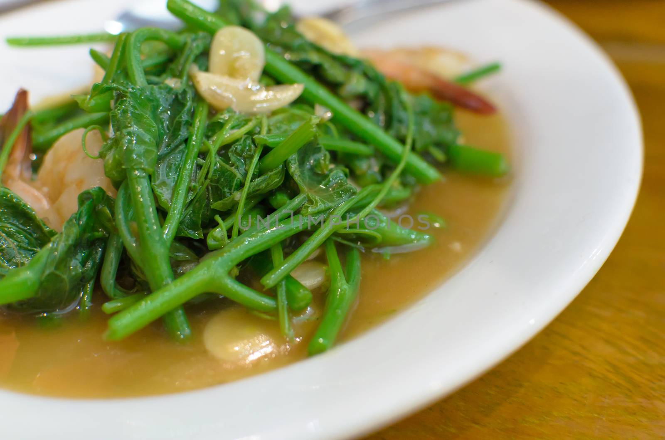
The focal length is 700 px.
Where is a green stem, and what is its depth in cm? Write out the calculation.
Location: (211, 278)
Endpoints: (108, 338), (301, 224)
Apparent size = √((301 - 108)² + (338 - 224)²) = 224 px
Actual size ≈ 5.0 cm
Depth = focal length × actual size / apparent size = 700 × 5.0 / 224 = 15.6 cm
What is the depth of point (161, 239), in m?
0.155
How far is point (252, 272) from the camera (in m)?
0.178
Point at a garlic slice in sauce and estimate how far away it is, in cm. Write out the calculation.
Location: (243, 94)
Endpoints: (194, 86), (295, 99)
Apparent size = √((295 - 194)² + (99 - 86)²) = 102 px
Actual size ≈ 2.7 cm
Depth = focal length × actual size / apparent size = 700 × 2.7 / 102 = 18.5 cm
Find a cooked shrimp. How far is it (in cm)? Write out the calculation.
Location: (426, 76)
Endpoints: (365, 51), (495, 109)
Apparent size = √((495 - 365)² + (109 - 51)²) = 142 px
Actual size ≈ 5.2 cm
Depth = focal length × actual size / apparent size = 700 × 5.2 / 142 = 25.6 cm
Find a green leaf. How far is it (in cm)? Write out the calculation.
Location: (318, 179)
Endpoints: (301, 148), (335, 206)
Apparent size = √((335 - 301)² + (206 - 148)²) = 67 px
Actual size ≈ 1.7 cm
Depth = focal length × actual size / apparent size = 700 × 1.7 / 67 = 17.8 cm
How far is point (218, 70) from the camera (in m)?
0.186
